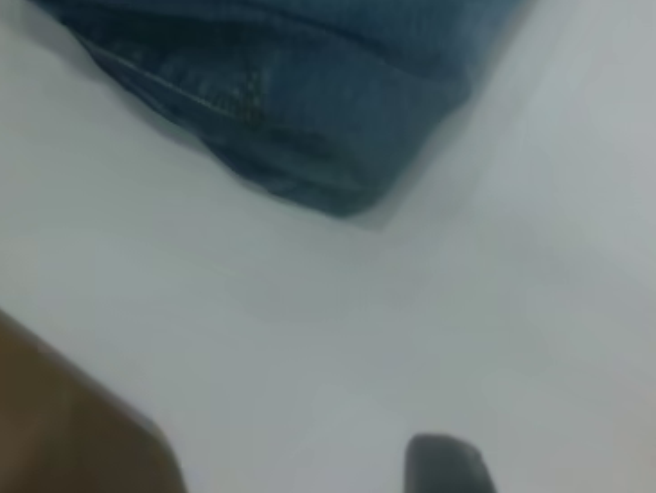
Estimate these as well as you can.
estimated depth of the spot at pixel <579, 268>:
46 cm
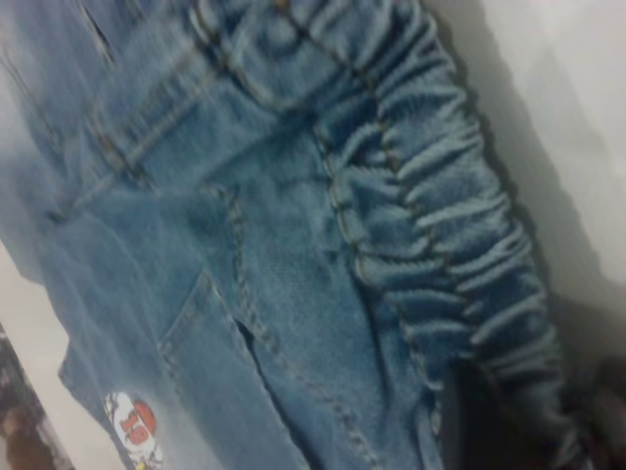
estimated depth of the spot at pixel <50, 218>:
34 cm
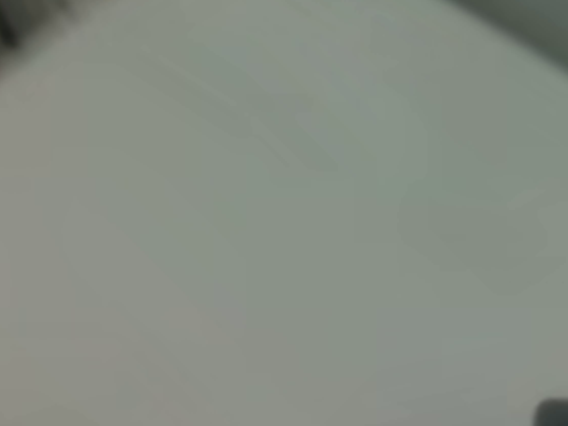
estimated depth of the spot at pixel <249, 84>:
101 cm
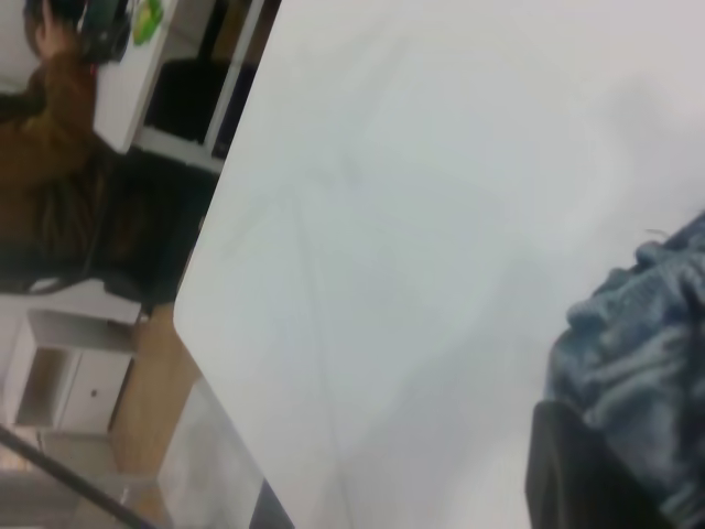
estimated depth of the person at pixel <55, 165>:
172 cm
